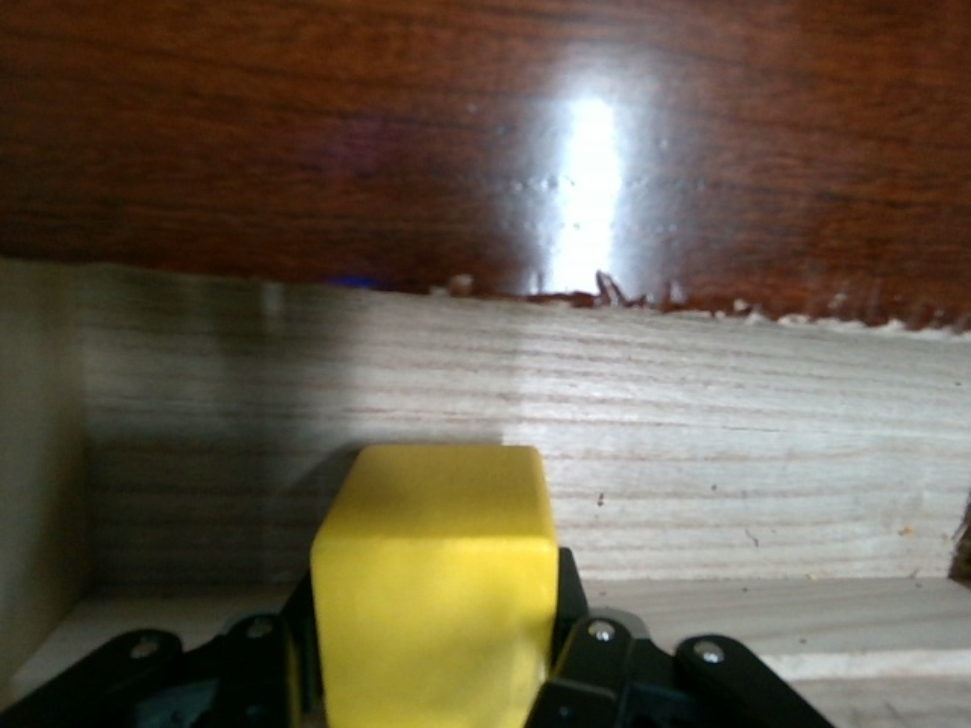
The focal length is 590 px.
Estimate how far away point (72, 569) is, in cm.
15.9
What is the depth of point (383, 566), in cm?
11.7
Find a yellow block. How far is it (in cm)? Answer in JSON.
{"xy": [433, 554], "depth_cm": 11.7}
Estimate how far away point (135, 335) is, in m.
0.160
